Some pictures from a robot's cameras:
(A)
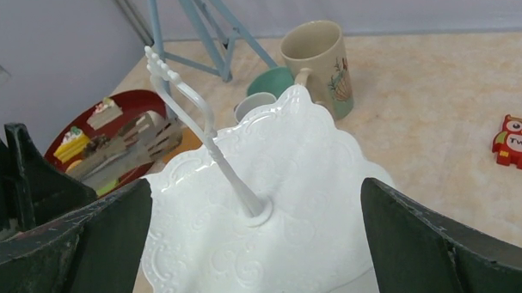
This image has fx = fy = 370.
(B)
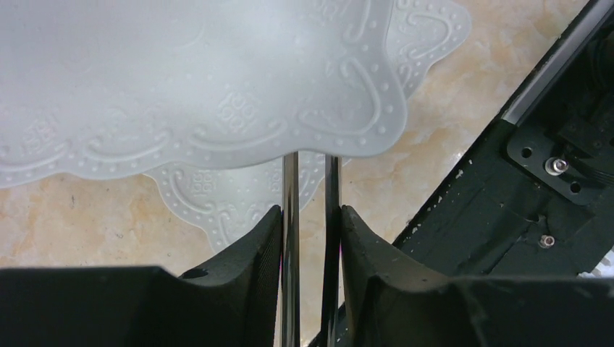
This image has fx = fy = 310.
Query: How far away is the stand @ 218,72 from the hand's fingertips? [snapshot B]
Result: The gap from the gripper tips to the stand @ 218,72 is around 0.075 m.
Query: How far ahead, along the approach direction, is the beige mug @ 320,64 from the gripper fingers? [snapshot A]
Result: Ignoring sideways offset, the beige mug @ 320,64 is ahead of the fingertips along the gripper's axis by 0.323 m.
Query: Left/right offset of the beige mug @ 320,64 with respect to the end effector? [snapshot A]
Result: Taken left-right from the claw, the beige mug @ 320,64 is located 0.079 m right.
